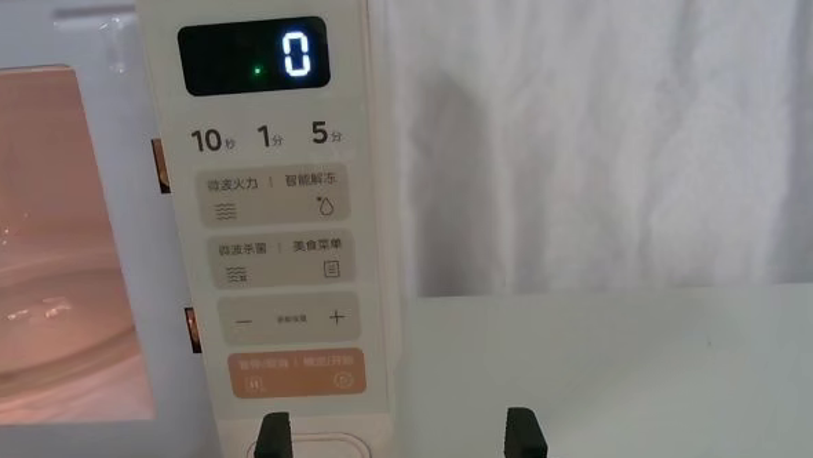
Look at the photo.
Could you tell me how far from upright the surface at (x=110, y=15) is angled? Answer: about 1 deg
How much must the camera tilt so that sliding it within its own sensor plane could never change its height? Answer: about 71 deg
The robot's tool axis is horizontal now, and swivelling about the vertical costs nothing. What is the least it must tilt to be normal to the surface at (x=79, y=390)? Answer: about 87 deg
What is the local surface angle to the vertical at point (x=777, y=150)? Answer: about 2 deg
